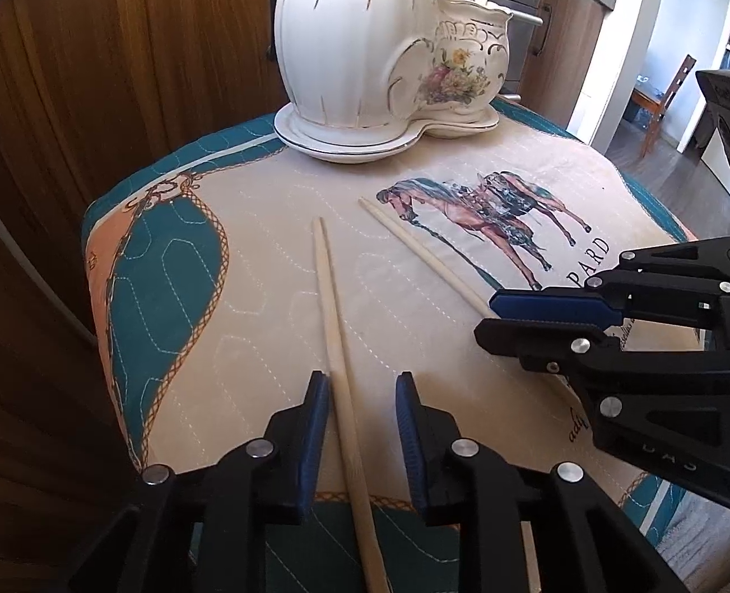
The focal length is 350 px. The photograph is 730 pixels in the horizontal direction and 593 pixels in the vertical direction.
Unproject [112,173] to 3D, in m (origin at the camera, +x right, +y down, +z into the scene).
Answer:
(-0.336, -0.166, 0.349)

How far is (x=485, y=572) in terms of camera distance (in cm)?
4.2

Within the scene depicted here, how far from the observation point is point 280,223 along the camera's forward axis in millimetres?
178

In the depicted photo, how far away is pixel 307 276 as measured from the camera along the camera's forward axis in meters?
0.159

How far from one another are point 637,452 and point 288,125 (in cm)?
24.3

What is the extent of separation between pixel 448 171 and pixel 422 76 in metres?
0.071

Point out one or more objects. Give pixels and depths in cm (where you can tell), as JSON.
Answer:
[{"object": "white boot-shaped ceramic holder", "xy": [385, 46], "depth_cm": 13.8}, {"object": "chair", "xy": [666, 101]}]

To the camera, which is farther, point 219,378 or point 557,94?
point 557,94

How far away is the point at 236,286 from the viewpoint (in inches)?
5.96

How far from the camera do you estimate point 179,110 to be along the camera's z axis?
13.86 inches

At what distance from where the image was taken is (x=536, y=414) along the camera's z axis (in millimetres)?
126

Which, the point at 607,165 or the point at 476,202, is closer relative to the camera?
the point at 476,202

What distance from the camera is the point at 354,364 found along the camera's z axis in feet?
0.444

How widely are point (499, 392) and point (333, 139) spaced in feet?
0.544

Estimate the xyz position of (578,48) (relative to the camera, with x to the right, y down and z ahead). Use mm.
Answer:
(653, -755, 690)

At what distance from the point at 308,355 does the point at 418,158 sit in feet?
0.533

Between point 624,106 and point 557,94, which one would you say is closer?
point 557,94

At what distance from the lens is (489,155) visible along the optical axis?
0.241 m
